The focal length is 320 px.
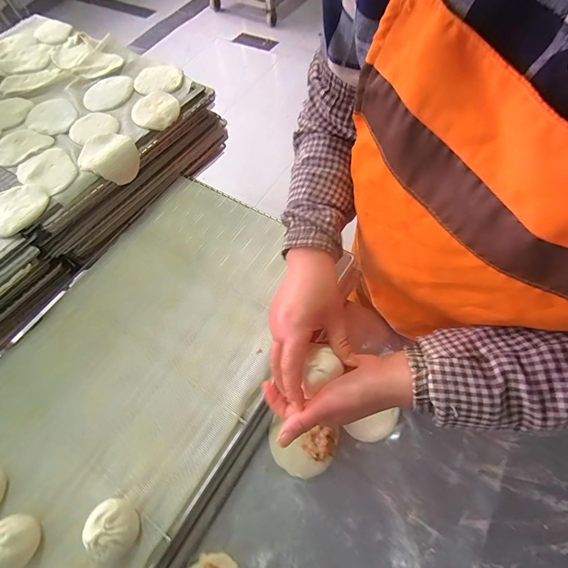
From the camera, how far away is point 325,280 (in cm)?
31.2

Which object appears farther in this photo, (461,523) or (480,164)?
(461,523)

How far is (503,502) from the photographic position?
38.0 centimetres

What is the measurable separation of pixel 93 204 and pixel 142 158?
0.381ft

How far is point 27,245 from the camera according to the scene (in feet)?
1.564

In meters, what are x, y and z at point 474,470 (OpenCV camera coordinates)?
(0.242, 0.236, 0.400)

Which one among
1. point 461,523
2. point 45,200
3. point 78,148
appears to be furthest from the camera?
point 78,148

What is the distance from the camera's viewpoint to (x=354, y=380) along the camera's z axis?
0.969 feet

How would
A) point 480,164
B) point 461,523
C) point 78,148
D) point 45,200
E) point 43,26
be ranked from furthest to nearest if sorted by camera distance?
point 43,26 > point 78,148 > point 45,200 > point 461,523 > point 480,164

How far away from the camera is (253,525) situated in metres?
0.391

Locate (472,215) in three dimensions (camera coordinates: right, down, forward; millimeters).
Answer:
(115, -42, 193)

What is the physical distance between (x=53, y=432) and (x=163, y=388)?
156 mm

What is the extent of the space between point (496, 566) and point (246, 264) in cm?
49.0

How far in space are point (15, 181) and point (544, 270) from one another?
0.692 metres

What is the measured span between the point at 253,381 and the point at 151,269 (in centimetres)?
26.1

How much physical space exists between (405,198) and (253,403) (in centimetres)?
32.3

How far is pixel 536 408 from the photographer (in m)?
0.243

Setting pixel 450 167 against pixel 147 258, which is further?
pixel 147 258

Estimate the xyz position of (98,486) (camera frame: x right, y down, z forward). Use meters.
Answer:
(-0.229, 0.250, 0.390)

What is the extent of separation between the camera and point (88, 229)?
0.531 meters

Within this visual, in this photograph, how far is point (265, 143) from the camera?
81.58 inches

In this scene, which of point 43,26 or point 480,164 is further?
point 43,26

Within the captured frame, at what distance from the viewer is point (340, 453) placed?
1.374 ft
